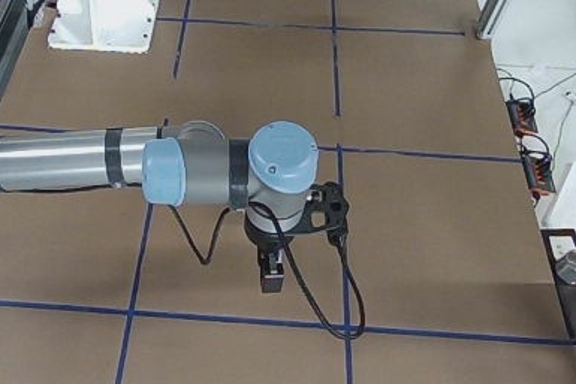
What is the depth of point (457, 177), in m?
1.197
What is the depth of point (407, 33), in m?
1.455
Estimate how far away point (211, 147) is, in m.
0.618
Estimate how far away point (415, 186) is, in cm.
118.4
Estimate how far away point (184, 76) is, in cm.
136.3
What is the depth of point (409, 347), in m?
0.987
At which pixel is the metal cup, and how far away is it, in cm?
(573, 262), 109.8 cm
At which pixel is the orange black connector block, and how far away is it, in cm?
(536, 156), 129.4 cm
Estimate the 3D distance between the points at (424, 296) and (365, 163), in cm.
31.3
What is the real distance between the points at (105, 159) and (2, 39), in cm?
214.5
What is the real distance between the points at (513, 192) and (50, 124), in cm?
103.5
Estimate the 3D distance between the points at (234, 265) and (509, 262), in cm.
53.9
